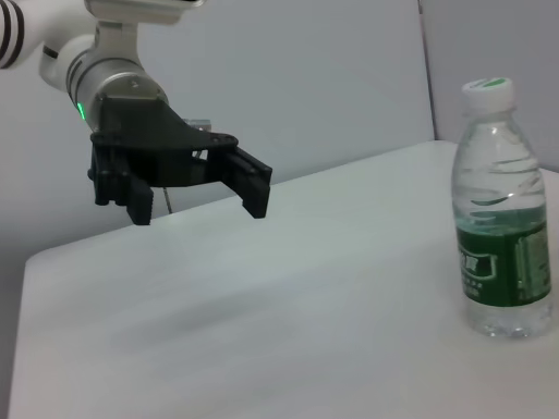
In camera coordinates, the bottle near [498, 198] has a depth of 43 cm.
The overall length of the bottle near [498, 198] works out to 18 cm.
